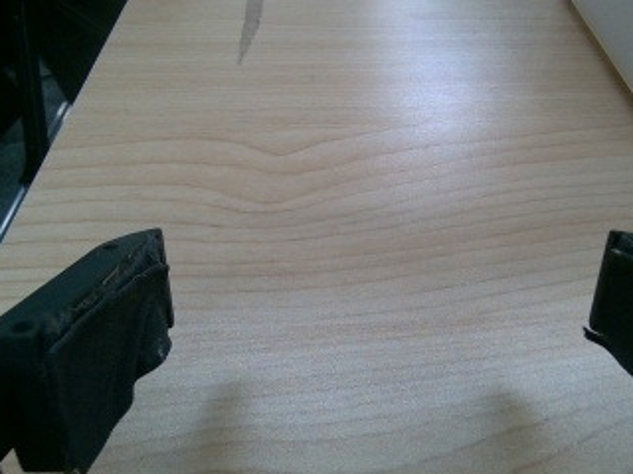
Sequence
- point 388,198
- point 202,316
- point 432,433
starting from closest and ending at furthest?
1. point 432,433
2. point 202,316
3. point 388,198

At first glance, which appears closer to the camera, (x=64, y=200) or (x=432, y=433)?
(x=432, y=433)

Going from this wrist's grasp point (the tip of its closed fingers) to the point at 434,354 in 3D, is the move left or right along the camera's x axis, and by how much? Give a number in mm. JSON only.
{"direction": "right", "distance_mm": 18}

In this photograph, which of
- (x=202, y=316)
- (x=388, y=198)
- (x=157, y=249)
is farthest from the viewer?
(x=388, y=198)

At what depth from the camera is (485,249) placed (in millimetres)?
140

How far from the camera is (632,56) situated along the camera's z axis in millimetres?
184

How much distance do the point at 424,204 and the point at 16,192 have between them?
1.115 metres

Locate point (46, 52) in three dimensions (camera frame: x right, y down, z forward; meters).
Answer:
(-0.693, -0.476, 1.131)

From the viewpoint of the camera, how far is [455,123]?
0.587ft

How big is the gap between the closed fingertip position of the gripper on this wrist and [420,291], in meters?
0.027

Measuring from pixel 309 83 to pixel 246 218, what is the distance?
0.083m

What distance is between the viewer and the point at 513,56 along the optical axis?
210 mm

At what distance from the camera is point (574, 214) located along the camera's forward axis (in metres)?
0.148

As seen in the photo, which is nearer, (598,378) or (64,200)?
(598,378)

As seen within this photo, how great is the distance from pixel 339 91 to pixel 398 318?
0.373 ft

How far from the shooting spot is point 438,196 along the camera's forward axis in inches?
6.09

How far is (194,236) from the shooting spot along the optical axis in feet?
0.480

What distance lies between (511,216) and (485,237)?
15mm

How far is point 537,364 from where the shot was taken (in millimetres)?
116

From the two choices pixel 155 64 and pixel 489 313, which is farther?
pixel 155 64

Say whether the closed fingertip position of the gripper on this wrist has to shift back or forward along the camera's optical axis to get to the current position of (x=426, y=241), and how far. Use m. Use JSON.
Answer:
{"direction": "forward", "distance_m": 0.029}

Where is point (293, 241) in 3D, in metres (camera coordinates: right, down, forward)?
(-0.007, 0.002, 0.144)

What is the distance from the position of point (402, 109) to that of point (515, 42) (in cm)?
8.6

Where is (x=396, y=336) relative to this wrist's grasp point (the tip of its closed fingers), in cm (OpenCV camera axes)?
(0.8, 2.1, 0.9)

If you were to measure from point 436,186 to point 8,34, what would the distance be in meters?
1.247

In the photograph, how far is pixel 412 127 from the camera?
17.8cm

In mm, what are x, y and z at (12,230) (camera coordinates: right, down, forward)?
(-103, -2, 149)
